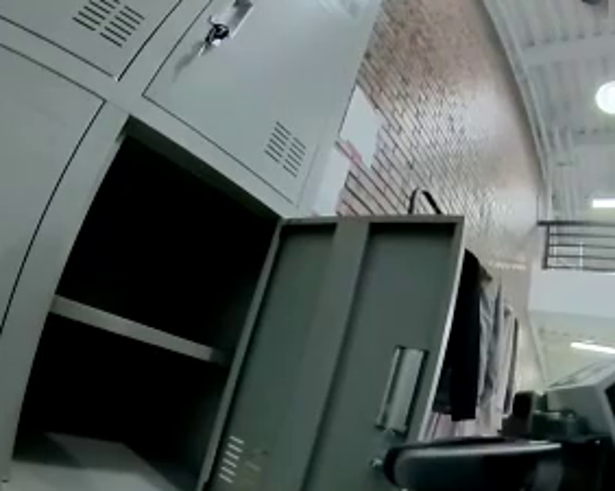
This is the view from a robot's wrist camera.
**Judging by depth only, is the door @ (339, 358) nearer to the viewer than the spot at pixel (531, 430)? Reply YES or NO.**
NO

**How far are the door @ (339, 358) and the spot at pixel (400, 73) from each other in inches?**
77.4 inches

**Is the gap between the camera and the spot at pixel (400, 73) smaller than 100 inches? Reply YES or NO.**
YES

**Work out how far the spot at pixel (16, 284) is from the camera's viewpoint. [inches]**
10.0 inches

